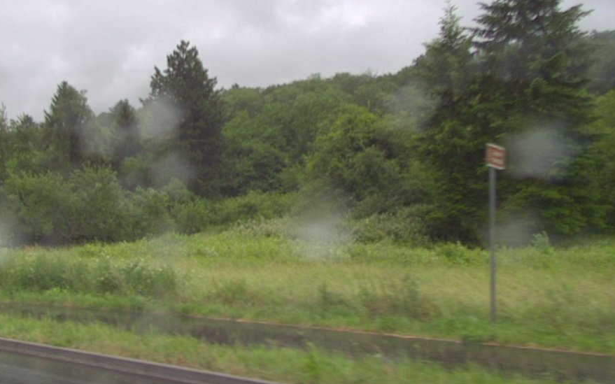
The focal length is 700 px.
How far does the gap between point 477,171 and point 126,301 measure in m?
30.7

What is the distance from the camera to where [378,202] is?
4730cm

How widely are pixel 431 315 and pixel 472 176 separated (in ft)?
106

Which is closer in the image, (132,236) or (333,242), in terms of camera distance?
(333,242)

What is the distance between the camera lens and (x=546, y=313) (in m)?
11.9

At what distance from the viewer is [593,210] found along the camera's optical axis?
42.3 metres

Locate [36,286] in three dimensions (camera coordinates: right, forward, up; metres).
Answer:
(-7.24, 17.74, -2.46)

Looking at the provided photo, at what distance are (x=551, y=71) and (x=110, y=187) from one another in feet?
90.3

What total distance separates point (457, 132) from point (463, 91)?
3286 millimetres

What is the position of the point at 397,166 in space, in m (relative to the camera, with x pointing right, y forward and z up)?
(6.41, 55.07, 1.83)

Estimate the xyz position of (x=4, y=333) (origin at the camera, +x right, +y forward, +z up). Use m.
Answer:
(-5.05, 10.94, -2.30)

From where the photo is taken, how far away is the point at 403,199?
49.5 m

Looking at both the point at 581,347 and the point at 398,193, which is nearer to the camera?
the point at 581,347

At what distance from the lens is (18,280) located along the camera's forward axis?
720 inches

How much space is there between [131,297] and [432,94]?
104 ft

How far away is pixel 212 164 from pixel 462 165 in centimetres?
3961

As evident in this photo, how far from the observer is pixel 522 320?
11802 mm

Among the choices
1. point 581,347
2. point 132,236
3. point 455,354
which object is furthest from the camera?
point 132,236

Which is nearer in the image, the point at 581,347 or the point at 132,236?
the point at 581,347

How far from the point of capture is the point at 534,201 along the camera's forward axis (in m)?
41.0

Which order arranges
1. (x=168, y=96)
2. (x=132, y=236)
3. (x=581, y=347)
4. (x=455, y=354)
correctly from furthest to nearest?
(x=168, y=96)
(x=132, y=236)
(x=455, y=354)
(x=581, y=347)

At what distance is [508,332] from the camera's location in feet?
35.6

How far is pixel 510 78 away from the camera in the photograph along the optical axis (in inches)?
1789
